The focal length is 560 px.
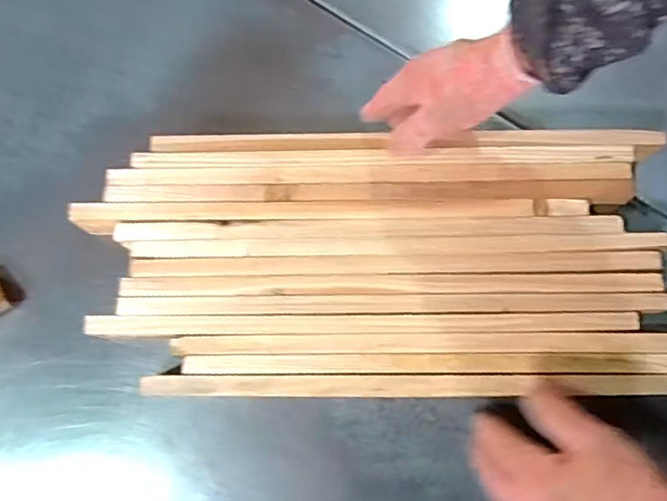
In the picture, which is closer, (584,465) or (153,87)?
(584,465)

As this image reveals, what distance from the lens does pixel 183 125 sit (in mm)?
613

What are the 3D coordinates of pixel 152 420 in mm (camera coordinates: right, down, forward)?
(-172, 162, 537)

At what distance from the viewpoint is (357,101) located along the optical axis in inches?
23.92

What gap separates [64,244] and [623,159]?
1.851 ft

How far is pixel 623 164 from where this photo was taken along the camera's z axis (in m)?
0.535

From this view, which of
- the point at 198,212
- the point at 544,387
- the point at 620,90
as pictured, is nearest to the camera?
the point at 544,387

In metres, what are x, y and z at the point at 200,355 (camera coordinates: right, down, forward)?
(-0.119, 0.094, 0.502)

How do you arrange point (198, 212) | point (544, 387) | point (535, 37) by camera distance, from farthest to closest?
1. point (198, 212)
2. point (544, 387)
3. point (535, 37)

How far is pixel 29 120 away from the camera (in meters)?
0.615

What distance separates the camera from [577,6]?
0.384m

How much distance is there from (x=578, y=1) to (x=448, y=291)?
254 millimetres

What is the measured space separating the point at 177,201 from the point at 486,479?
37.4cm

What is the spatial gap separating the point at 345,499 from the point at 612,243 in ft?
1.124

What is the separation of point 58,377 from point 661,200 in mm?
638

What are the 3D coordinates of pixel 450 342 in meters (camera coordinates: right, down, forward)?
(0.105, 0.082, 0.500)

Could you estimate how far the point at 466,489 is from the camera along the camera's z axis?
1.674 feet

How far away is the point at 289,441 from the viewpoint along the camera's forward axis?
0.527 m

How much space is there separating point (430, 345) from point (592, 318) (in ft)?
0.491

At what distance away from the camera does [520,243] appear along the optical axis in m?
0.521

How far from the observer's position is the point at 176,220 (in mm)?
536

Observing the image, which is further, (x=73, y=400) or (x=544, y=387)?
(x=73, y=400)

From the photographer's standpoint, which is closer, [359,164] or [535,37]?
[535,37]
